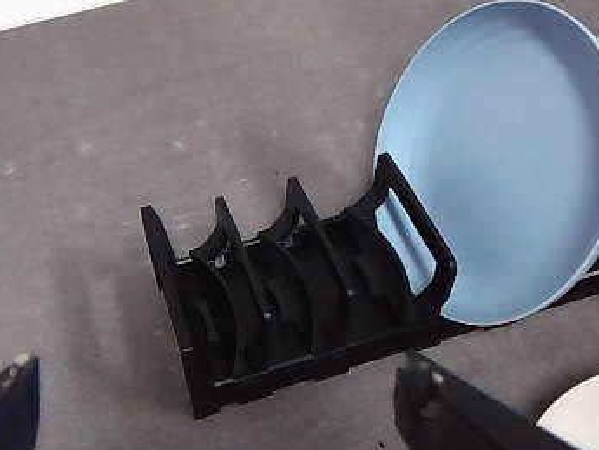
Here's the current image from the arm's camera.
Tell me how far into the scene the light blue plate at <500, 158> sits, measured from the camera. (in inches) 20.7 in from the camera.
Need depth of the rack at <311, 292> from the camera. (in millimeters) I'd say 536 mm.
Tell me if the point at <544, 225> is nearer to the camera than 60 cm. yes
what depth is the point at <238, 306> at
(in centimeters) It's about 53.2 cm away.
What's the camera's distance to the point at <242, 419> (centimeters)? That's 50.2 cm.
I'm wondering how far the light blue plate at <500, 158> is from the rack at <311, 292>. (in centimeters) ~15.0 cm
